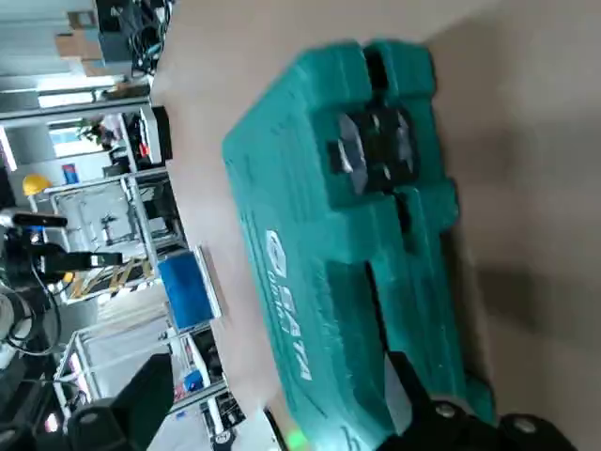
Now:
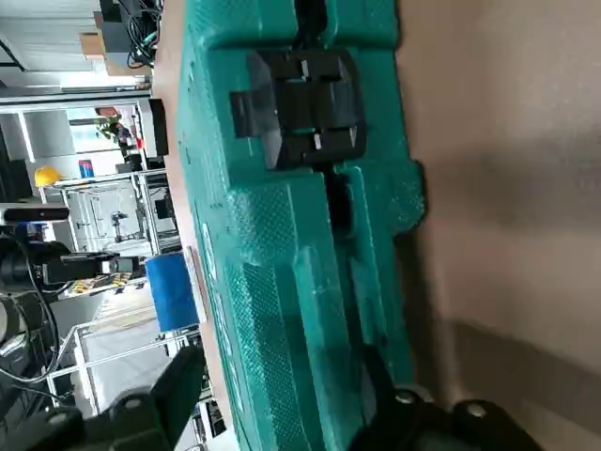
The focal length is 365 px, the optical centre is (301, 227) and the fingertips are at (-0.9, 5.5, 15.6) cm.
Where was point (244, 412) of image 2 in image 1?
[315, 380]
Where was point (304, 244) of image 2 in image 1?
[384, 247]
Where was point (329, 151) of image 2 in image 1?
[395, 179]
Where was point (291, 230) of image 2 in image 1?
[375, 237]
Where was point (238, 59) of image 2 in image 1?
[330, 117]
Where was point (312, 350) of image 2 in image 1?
[390, 322]
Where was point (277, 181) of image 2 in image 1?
[364, 204]
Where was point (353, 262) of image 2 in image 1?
[410, 255]
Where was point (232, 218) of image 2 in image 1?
[331, 231]
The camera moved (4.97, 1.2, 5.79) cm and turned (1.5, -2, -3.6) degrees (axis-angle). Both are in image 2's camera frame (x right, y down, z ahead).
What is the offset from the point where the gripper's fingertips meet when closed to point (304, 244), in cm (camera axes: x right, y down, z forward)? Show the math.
Match in image 1: (384, 247)
Lens distortion: small
With the camera's turn undone = (384, 247) rotated by (-1.5, 2, 3.6) degrees = (396, 262)
Parallax in x = 396 - 304 = 92 px
Pixels from centre = 396 - 301 = 95 px
Depth = (focal length · move right - pixels from centre · move ahead) / parallax = (365 · 4.97 - 95 · 5.79) / 92 = (1814.05 - 550.05) / 92 = 1264 / 92 = 13.7 cm
Right of the camera = (x - centre x) · depth / focal length = (304 - 301) · 13.7 / 365 = 0.1 cm
Down from the camera = (y - centre y) · depth / focal length = (244 - 227) · 13.7 / 365 = 0.6 cm
Offset = (right, down, depth) - fingertips = (0.1, 0.6, 13.7) - (-0.9, 5.5, 15.6) = (1.0, -4.9, -1.9) cm
Between the fingers? no
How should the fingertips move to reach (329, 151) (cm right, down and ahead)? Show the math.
Match in image 1: (395, 179)
Lens distortion: small
With the camera's turn undone = (395, 179) rotated by (-1.5, 2, 3.6) degrees = (411, 195)
Parallax in x = 411 - 329 = 82 px
Pixels from centre = 411 - 301 = 110 px
Depth = (focal length · move right - pixels from centre · move ahead) / parallax = (365 · 4.97 - 110 · 5.79) / 82 = (1814.05 - 636.9) / 82 = 1177.15 / 82 = 14.4 cm
Right of the camera = (x - centre x) · depth / focal length = (329 - 301) · 14.4 / 365 = 1.1 cm
Down from the camera = (y - centre y) · depth / focal length = (151 - 227) · 14.4 / 365 = -3.0 cm
Offset = (right, down, depth) - fingertips = (1.1, -3.0, 14.4) - (-0.9, 5.5, 15.6) = (2.0, -8.5, -1.2) cm
Between the fingers? no
